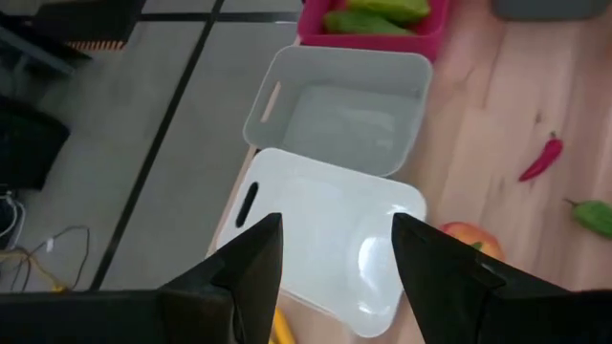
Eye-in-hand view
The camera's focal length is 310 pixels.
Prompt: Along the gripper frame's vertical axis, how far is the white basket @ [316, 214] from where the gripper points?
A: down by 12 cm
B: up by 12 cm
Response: A

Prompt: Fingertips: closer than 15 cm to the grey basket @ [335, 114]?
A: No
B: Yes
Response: A

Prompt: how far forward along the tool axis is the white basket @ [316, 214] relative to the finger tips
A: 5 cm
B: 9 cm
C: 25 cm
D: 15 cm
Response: C

